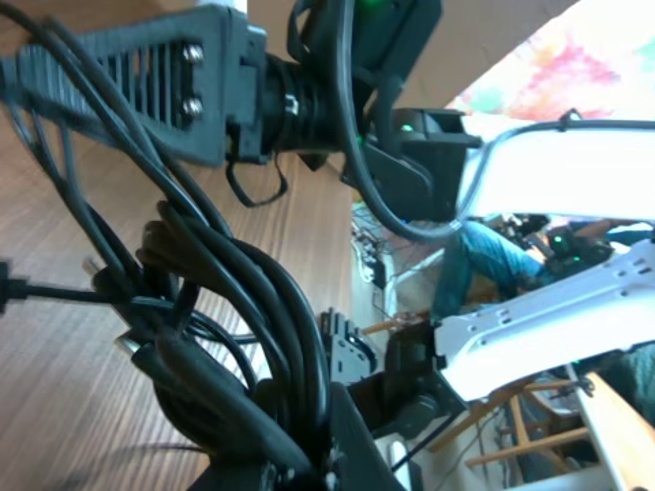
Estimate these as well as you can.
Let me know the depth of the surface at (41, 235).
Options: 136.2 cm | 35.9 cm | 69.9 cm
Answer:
35.9 cm
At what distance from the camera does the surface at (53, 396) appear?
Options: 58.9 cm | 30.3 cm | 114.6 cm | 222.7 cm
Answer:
30.3 cm
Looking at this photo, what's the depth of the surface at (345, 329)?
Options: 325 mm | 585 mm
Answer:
585 mm
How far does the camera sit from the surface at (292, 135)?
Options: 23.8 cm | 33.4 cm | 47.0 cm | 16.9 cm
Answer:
23.8 cm
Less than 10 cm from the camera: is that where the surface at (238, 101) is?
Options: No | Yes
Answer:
No
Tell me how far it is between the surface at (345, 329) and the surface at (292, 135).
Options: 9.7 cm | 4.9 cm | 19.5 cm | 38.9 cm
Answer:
38.9 cm
